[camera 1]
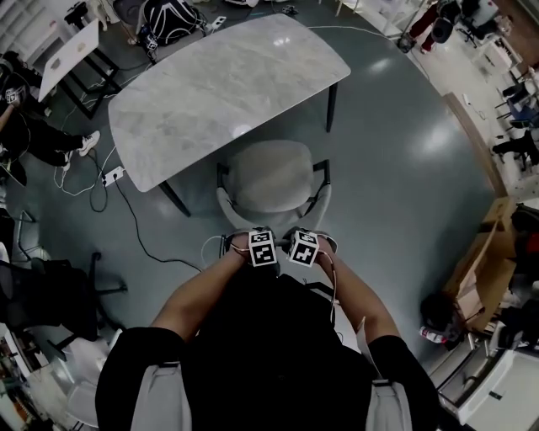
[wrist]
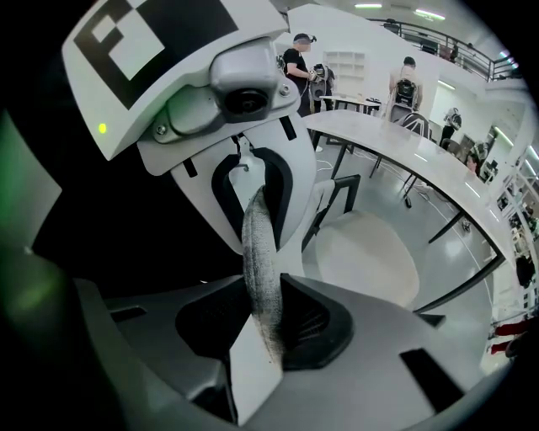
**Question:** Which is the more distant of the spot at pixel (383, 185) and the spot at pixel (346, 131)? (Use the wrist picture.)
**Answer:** the spot at pixel (383, 185)

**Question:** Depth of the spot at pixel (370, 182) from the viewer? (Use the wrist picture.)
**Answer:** 1.270 m

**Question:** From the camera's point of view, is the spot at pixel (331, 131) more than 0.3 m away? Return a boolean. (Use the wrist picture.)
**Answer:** true

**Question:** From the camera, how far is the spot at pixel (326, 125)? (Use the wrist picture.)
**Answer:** 0.442 m

